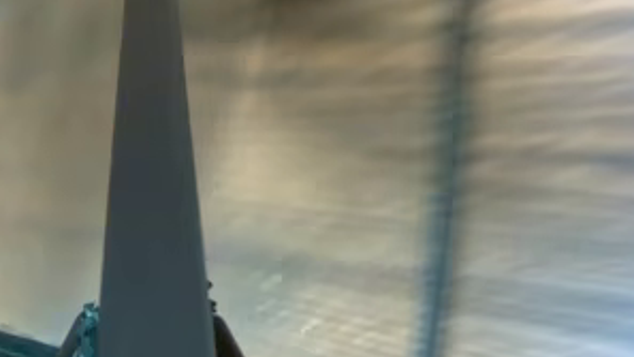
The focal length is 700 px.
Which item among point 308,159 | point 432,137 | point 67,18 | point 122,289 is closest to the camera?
point 122,289

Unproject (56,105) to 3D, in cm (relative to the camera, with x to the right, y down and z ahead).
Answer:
(-12.2, -3.3, 31.0)

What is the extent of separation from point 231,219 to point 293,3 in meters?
0.084

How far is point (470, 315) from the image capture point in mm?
206

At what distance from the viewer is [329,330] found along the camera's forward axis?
239 mm

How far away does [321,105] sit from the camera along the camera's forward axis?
21.7 cm

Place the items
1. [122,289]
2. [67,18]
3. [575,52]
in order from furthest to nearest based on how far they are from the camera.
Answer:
[67,18], [575,52], [122,289]

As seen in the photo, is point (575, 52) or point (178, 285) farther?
point (575, 52)

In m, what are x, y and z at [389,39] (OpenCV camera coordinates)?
(0.019, -0.039, 0.197)

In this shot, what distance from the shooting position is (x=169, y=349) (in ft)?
0.231

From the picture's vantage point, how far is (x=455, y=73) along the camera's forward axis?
0.189 m

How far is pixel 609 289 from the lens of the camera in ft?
0.596

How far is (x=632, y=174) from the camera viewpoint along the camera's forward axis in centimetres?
17.1

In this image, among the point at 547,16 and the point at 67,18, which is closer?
the point at 547,16

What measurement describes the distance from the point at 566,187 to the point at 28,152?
0.850 ft

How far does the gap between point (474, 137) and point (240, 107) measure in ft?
0.272

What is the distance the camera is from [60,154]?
0.318m

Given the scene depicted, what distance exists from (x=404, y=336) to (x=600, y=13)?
107 millimetres

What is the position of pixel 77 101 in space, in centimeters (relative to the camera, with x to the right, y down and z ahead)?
(-10.7, -3.4, 29.9)

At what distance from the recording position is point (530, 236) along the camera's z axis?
19.0 cm

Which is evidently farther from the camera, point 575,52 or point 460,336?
point 460,336

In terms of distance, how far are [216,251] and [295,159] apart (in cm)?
5.8

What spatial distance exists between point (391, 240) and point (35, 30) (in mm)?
199
